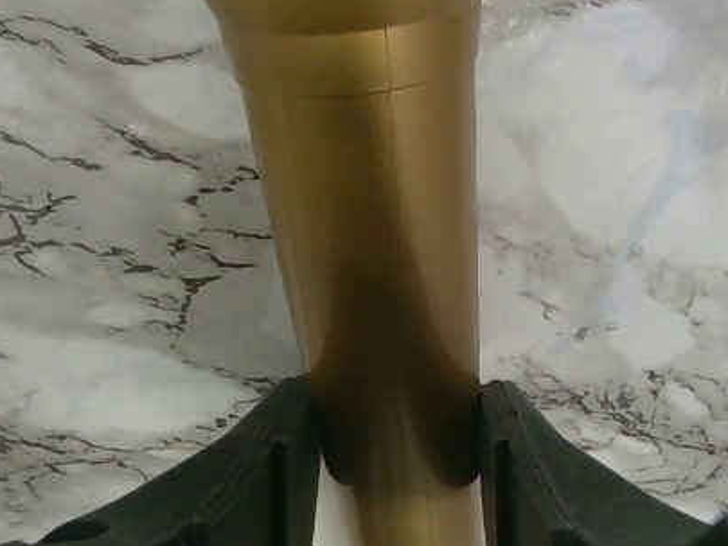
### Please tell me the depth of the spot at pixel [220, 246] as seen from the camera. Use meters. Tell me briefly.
From where the picture was taken, the spot at pixel [220, 246] is about 0.141 m away.

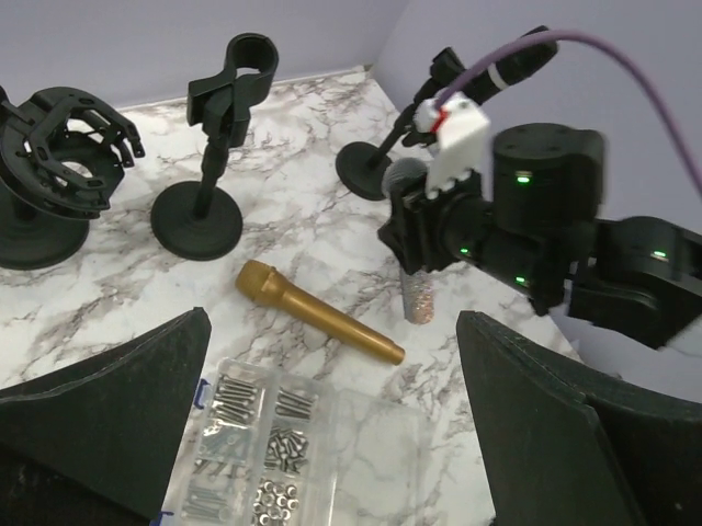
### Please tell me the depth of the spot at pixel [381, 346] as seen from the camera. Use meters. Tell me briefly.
From where the picture was taken, the spot at pixel [381, 346] is about 0.548 m away.

